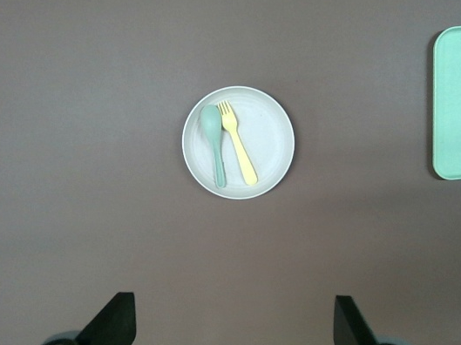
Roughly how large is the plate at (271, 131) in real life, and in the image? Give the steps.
Actual span ≈ 20.4 cm
Opposite edges: (238, 86), (238, 199)
Span in pixels = 199 - 86 = 113 px
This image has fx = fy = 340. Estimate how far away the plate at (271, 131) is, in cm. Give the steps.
Distance = focal length · actual span / span in pixels = 340 · 20.4 / 113 = 61.4 cm
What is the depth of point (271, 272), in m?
0.665
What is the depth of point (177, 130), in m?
0.619
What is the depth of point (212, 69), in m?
0.599
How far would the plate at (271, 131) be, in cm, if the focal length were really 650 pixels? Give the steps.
Distance = focal length · actual span / span in pixels = 650 · 20.4 / 113 = 117.3 cm
